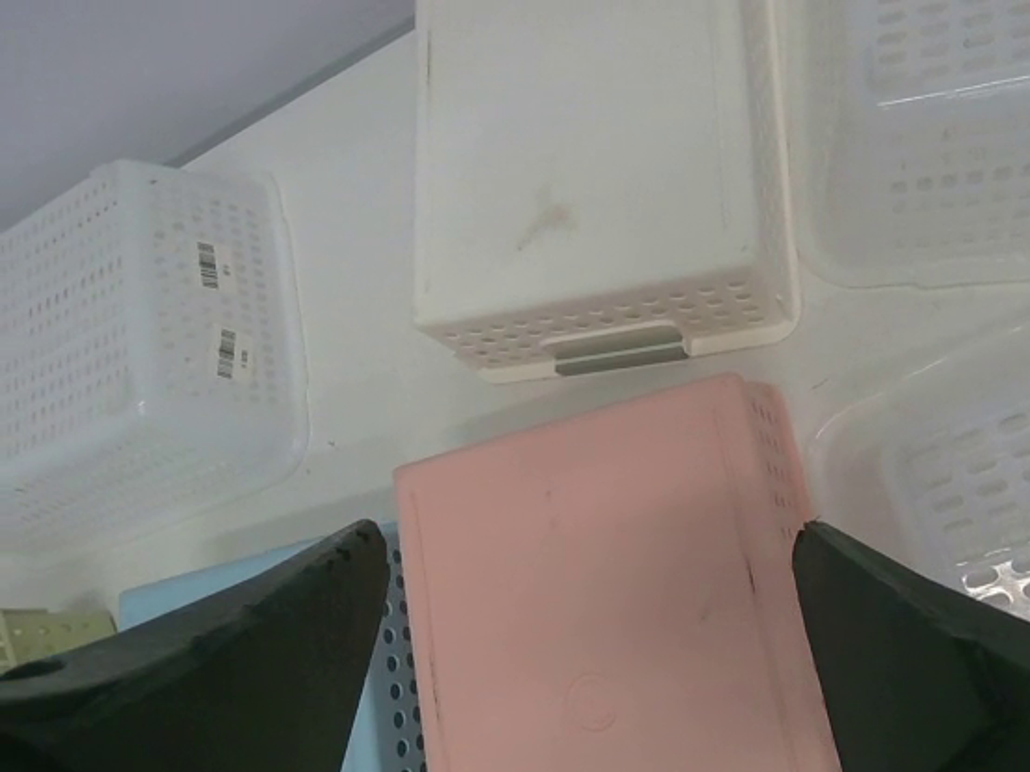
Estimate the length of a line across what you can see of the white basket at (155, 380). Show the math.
Physical span ≈ 26.5 cm
Edges: (153, 166), (153, 523)
Span in pixels = 523 − 166 = 357 px
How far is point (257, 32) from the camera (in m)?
0.541
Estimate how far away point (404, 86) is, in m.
0.534
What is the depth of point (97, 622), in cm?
55.8
